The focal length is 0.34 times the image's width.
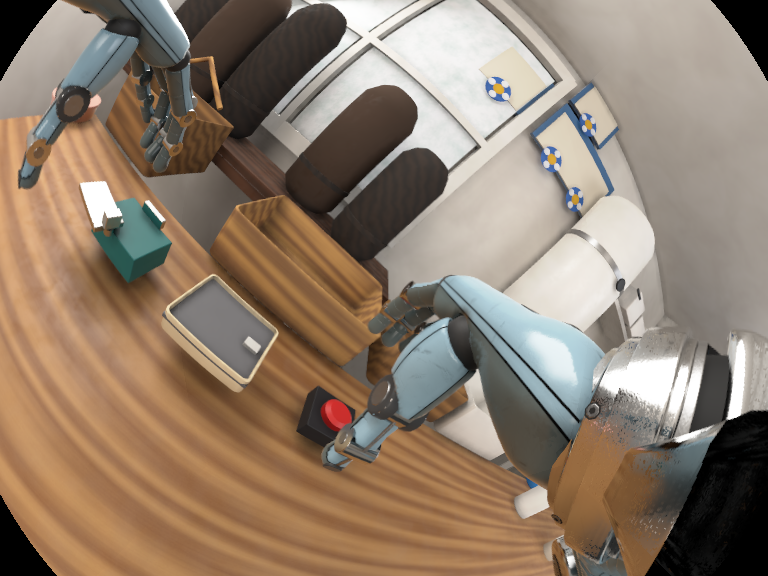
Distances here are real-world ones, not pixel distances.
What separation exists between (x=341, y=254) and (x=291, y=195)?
310mm

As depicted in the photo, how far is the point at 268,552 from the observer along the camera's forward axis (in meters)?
0.19

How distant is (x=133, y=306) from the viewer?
27.4 cm

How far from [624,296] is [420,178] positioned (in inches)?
55.97

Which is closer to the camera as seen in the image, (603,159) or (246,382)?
(246,382)

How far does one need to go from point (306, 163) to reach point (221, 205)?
80.4 cm

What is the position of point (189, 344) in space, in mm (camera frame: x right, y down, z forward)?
(-252, 73, 271)

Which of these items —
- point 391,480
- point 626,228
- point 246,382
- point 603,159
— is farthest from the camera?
point 603,159

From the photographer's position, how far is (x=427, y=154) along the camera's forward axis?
74.7 centimetres

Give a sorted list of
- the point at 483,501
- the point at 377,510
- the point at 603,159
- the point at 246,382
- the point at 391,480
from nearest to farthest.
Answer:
1. the point at 246,382
2. the point at 377,510
3. the point at 391,480
4. the point at 483,501
5. the point at 603,159

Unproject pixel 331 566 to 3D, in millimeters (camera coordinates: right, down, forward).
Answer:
(-75, 399, 218)

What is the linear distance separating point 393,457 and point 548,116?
1.67m

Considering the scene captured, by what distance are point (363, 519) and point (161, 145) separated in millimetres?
579

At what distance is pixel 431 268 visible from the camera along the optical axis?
54.86 inches

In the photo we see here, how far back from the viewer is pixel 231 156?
699 mm

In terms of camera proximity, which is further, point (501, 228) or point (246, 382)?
point (501, 228)

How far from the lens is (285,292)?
52.0 centimetres

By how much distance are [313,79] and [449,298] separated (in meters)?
1.35

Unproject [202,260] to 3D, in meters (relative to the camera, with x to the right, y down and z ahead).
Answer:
(-0.388, -0.059, 0.467)

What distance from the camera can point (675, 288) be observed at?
1.21 m

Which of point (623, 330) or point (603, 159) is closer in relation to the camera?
point (603, 159)

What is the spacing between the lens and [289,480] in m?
0.30

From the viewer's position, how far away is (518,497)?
0.69m
